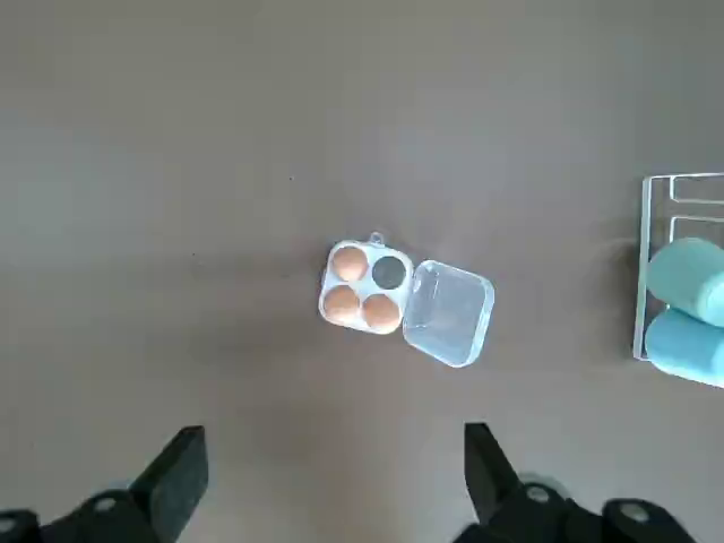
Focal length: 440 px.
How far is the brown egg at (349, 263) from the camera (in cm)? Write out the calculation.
Real span ~ 4.1 cm
Opposite edges: (345, 246), (354, 280)
Span in pixels = sqrt((354 - 345)**2 + (280 - 246)**2) = 35 px
Distance from the camera = focal length * real span / span in pixels = 440 * 4.1 / 35 = 51.5 cm
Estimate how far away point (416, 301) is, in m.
0.509
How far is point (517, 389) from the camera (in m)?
0.567
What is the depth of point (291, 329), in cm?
56.6
